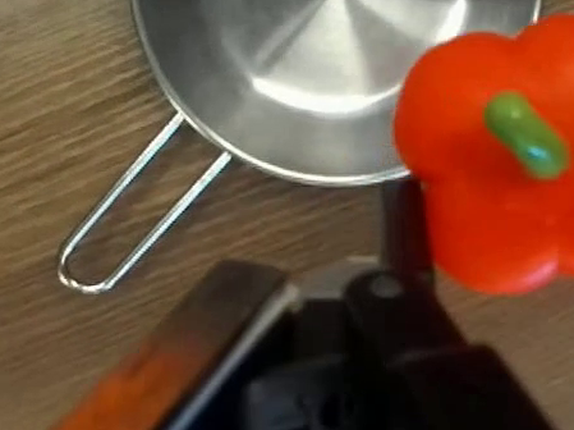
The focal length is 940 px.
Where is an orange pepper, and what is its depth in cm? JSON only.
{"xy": [529, 108], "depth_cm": 14.0}
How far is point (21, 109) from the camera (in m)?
0.327
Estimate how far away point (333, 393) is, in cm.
11.8
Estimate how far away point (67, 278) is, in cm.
33.5
